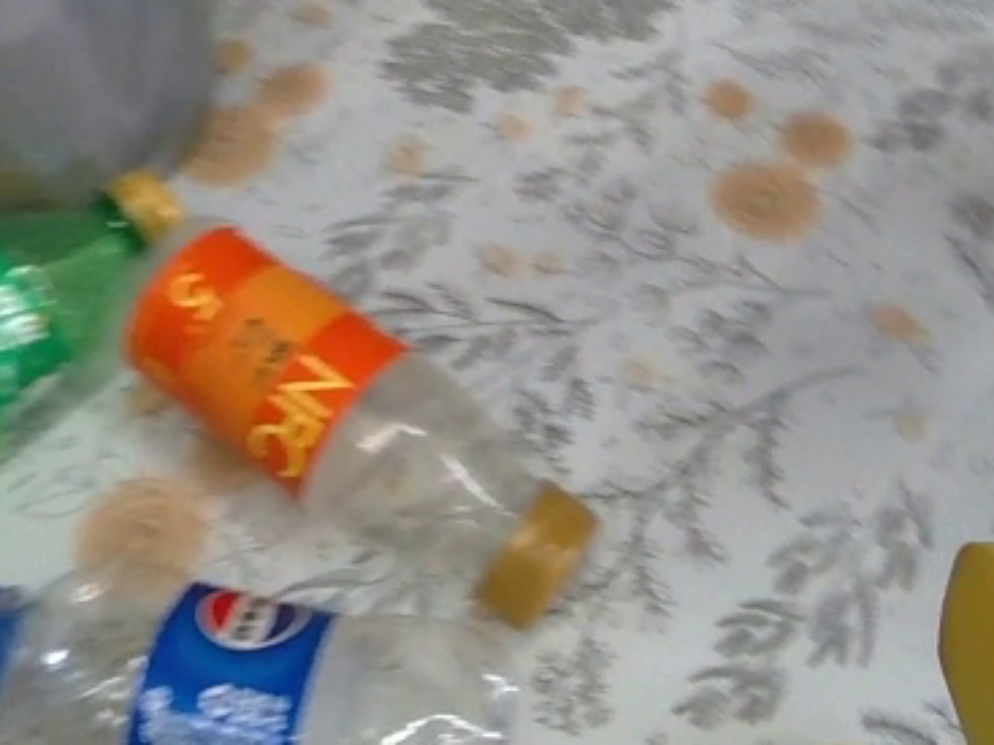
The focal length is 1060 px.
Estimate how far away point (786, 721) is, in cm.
29.1
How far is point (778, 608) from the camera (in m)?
0.31
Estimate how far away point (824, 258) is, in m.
0.39
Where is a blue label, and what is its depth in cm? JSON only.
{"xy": [231, 659], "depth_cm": 25.4}
